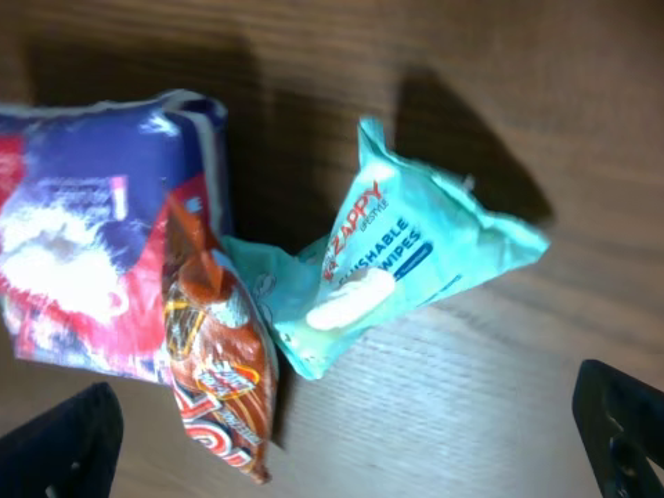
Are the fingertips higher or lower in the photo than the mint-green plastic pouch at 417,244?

lower

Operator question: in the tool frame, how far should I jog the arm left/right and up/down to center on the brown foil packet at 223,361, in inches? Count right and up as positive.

[-1.8, -1.8]

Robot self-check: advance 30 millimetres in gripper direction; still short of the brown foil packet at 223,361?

yes

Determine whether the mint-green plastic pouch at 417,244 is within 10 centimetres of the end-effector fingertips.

yes

